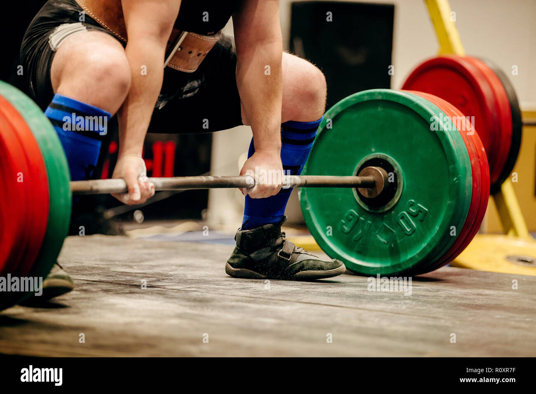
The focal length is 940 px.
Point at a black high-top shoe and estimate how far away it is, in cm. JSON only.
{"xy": [276, 257], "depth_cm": 221.1}
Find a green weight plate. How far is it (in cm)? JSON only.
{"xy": [413, 180], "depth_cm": 229.1}
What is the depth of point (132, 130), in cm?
186.5
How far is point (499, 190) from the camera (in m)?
2.975
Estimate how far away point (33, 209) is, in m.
1.643
